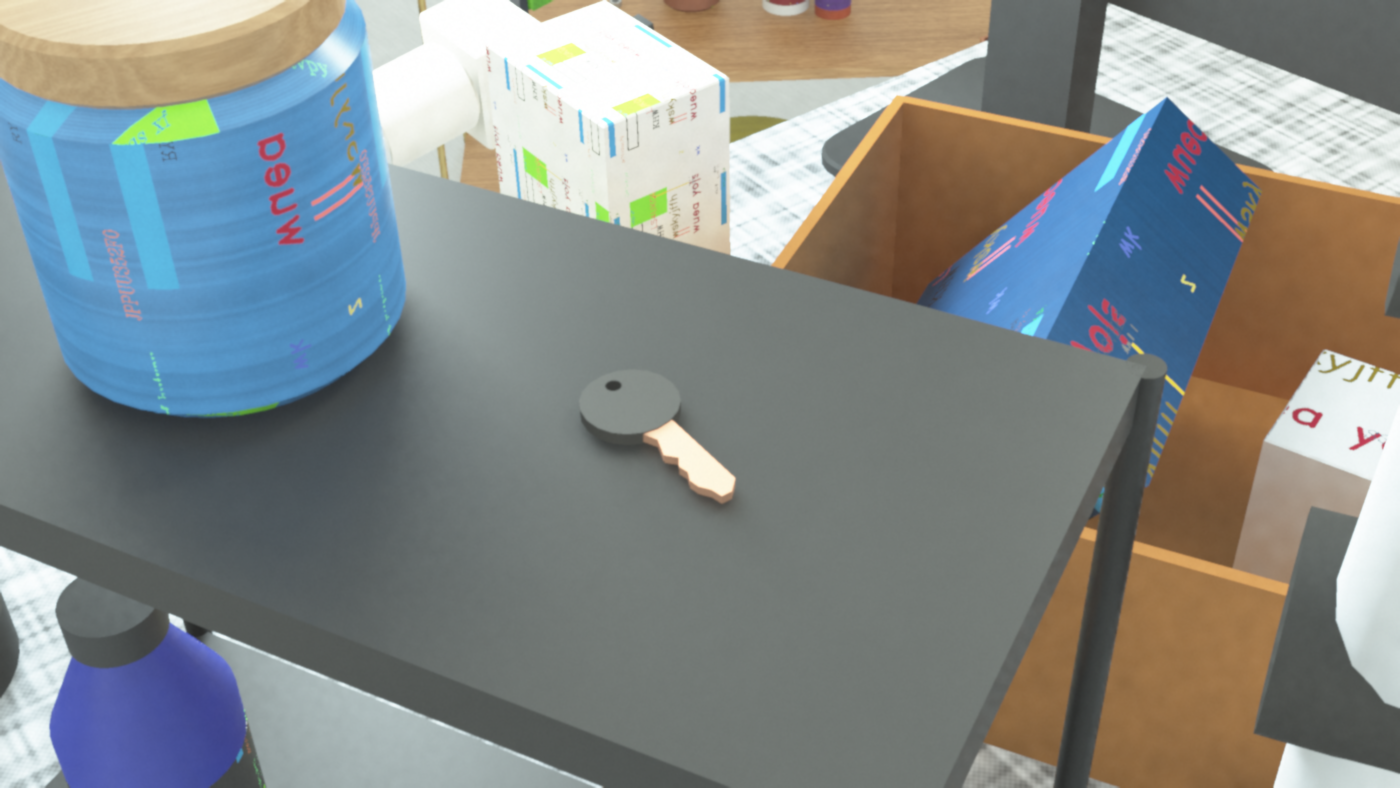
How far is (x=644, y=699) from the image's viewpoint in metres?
0.347

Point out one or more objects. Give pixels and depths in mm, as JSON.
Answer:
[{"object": "key", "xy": [652, 422], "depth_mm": 407}]

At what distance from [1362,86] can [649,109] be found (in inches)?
13.62

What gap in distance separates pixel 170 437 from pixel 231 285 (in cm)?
4.6

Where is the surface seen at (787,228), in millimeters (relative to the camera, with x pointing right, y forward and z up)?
(48, 960, 91)

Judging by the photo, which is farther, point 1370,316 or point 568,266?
point 1370,316

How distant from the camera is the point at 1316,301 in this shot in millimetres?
796

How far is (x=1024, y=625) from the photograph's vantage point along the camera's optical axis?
0.364m

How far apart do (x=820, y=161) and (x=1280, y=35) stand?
275mm

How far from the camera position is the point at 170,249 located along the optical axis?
0.380m

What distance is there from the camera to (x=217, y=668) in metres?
0.541

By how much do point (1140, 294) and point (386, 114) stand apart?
1.313 ft

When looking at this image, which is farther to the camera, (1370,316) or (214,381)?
(1370,316)

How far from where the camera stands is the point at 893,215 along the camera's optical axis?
0.861 metres

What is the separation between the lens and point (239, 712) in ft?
1.789

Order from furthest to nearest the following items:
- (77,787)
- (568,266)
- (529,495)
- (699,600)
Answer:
(77,787), (568,266), (529,495), (699,600)

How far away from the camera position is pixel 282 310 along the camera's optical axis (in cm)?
39.8

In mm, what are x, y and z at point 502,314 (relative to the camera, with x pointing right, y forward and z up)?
(-50, 447, 20)
